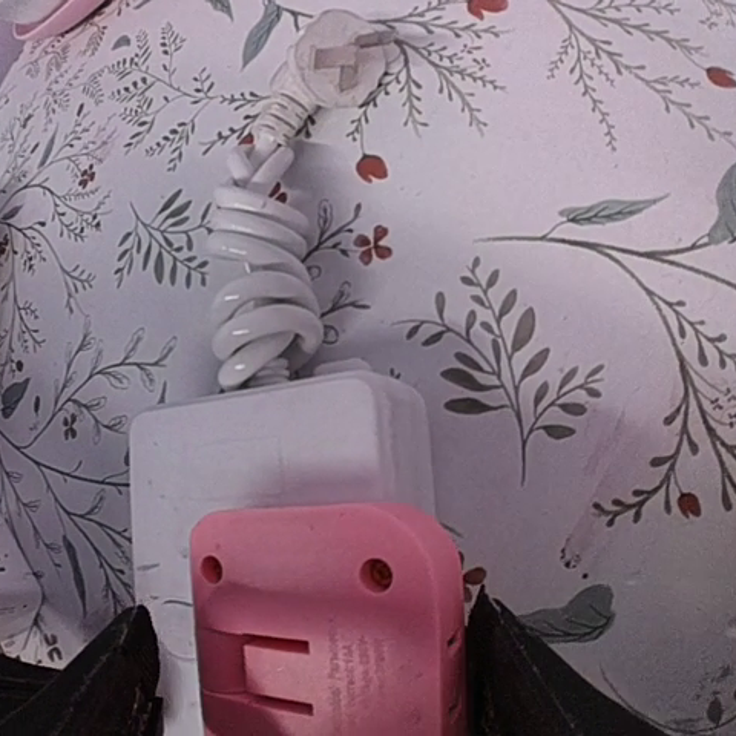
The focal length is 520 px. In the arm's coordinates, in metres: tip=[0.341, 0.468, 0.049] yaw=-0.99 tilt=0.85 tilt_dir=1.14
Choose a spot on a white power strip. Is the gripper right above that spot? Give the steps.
White power strip: at (273, 445)
Spot straight below the gripper: (311, 632)
Gap right in the picture ≈ -0.013 m
Gap up in the picture ≈ 0.038 m
Picture right, in the arm's axes = (cos(yaw), sin(yaw)) = (cos(-0.99), sin(-0.99)) = (0.549, -0.836)
Picture up, in the arm's axes = (-sin(yaw), cos(yaw)) = (0.836, 0.549)
Move = gap right · picture right + gap up · picture up = -0.013 · (0.549, -0.836) + 0.038 · (0.836, 0.549) = (0.025, 0.032) m
Target = tip + move = (0.341, 0.468) + (0.025, 0.032) = (0.366, 0.500) m
Length of the move = √(0.025² + 0.032²) = 0.041 m
Lined up (within 0.02 m)? 0.041 ≥ 0.02, so no
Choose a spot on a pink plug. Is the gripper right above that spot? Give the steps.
Pink plug: at (325, 629)
Spot straight below the gripper: (311, 632)
Gap right in the picture ≈ 0.008 m
Gap up in the picture ≈ 0.003 m
Picture right, in the arm's axes = (cos(yaw), sin(yaw)) = (cos(-0.99), sin(-0.99)) = (0.549, -0.836)
Picture up, in the arm's axes = (-sin(yaw), cos(yaw)) = (0.836, 0.549)
Move = gap right · picture right + gap up · picture up = 0.008 · (0.549, -0.836) + 0.003 · (0.836, 0.549) = (0.007, -0.005) m
Target = tip + move = (0.341, 0.468) + (0.007, -0.005) = (0.348, 0.463) m
Length of the move = √(0.007² + (-0.005)²) = 0.009 m
Lined up (within 0.02 m)? 0.009 < 0.02, so yes
